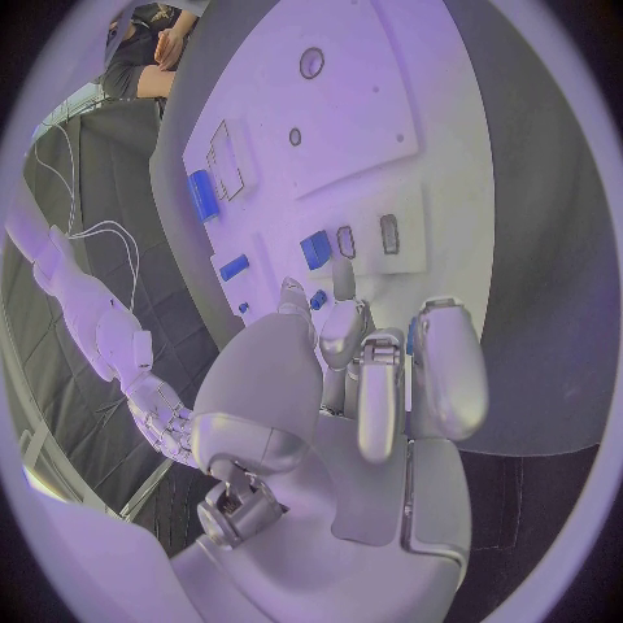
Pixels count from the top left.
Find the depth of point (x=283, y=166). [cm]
Roughly 14.1 centimeters from the viewpoint.
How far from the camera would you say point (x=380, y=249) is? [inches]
Roughly 5.1 inches from the viewpoint.
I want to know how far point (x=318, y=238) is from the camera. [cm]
Looks like 14.3 centimeters.
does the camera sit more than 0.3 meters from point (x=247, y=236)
no
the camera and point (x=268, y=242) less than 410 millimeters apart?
yes
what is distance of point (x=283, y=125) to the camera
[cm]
Approximately 11.9 centimeters.
